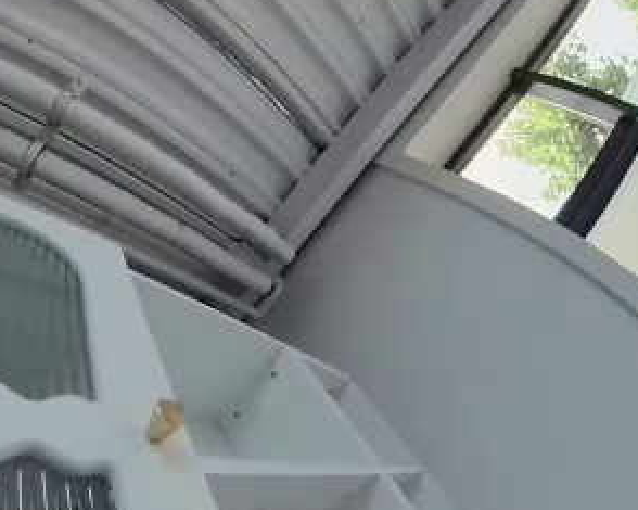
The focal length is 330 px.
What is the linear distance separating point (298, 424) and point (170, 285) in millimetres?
860

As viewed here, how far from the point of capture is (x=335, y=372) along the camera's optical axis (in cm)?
83.5

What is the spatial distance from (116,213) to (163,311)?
2.047ft

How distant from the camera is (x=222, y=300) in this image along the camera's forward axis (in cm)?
132.8

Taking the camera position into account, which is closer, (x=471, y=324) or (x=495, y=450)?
(x=495, y=450)

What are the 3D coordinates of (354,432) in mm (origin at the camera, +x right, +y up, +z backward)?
(75, -295, -516)

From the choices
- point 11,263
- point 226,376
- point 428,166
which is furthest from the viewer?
point 428,166

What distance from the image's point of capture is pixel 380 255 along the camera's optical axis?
144.7 cm

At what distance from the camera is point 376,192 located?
5.371ft

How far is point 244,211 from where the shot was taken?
1212 millimetres

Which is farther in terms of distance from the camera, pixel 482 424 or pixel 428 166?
pixel 428 166

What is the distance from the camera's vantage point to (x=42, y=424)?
0.106 meters

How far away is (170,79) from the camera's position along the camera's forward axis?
1223 mm

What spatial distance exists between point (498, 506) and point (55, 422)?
112.1 centimetres

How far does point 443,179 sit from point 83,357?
1521 millimetres

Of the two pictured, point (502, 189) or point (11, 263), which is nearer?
point (11, 263)

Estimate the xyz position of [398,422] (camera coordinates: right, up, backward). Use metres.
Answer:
(0.296, -0.545, -1.045)

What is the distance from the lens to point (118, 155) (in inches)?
33.97

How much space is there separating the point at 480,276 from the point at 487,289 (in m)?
0.056

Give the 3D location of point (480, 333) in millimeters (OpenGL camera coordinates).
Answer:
(543, -229, -1081)

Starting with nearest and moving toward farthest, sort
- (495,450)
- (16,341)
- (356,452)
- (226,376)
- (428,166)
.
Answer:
(16,341), (356,452), (226,376), (495,450), (428,166)

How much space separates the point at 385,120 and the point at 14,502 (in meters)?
1.802

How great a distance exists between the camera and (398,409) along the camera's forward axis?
106.9cm
